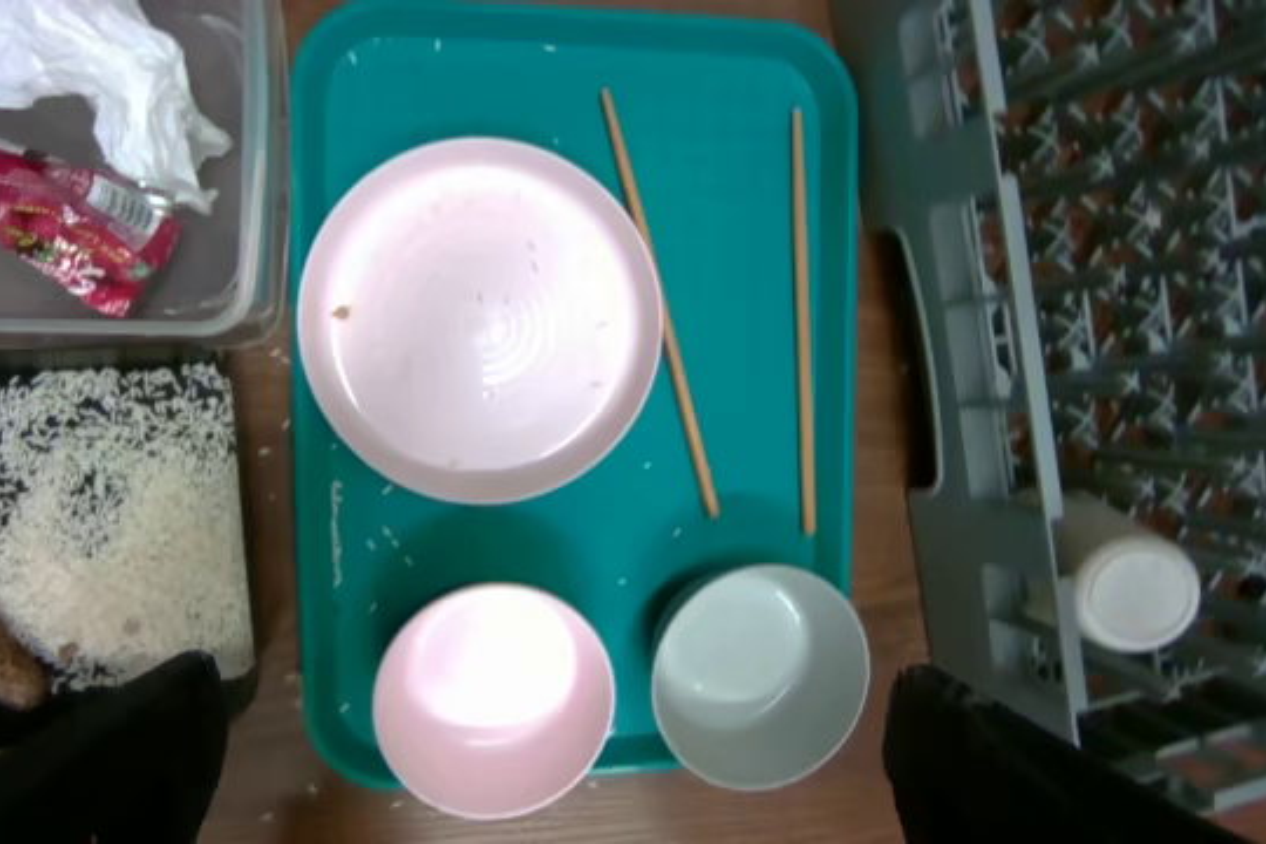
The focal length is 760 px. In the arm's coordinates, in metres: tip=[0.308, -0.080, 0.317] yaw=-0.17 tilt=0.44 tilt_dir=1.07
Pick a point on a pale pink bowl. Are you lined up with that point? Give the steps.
Pale pink bowl: at (498, 678)
Where the gripper would land: (466, 463)
Offset right in the image: about 0.017 m
Offset up in the image: about -0.118 m
Image right, in the arm's axes = (cos(yaw), sin(yaw)) = (cos(-0.17), sin(-0.17)) = (0.986, -0.169)
Image up, in the arm's axes = (-sin(yaw), cos(yaw)) = (0.169, 0.986)
Move = offset right * image right + offset up * image up = 0.017 * (0.986, -0.169) + (-0.118) * (0.169, 0.986) = (-0.003, -0.119) m
Goal = tip + move = (0.308, -0.080) + (-0.003, -0.119) = (0.305, -0.199) m
Length of the move = sqrt((-0.003)^2 + (-0.119)^2) = 0.119 m
Lined up (within 0.02 m)? 0.119 >= 0.02, so no
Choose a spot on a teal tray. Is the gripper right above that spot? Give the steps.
Teal tray: at (420, 71)
Where the gripper would land: (466, 463)
Offset right in the image: about -0.026 m
Offset up in the image: about 0.207 m
Image right, in the arm's axes = (cos(yaw), sin(yaw)) = (cos(-0.17), sin(-0.17)) = (0.986, -0.169)
Image up, in the arm's axes = (-sin(yaw), cos(yaw)) = (0.169, 0.986)
Move = offset right * image right + offset up * image up = -0.026 * (0.986, -0.169) + 0.207 * (0.169, 0.986) = (0.009, 0.208) m
Goal = tip + move = (0.308, -0.080) + (0.009, 0.208) = (0.317, 0.128) m
Length of the move = sqrt(0.009^2 + 0.208^2) = 0.208 m
Lined up (within 0.02 m)? 0.208 >= 0.02, so no
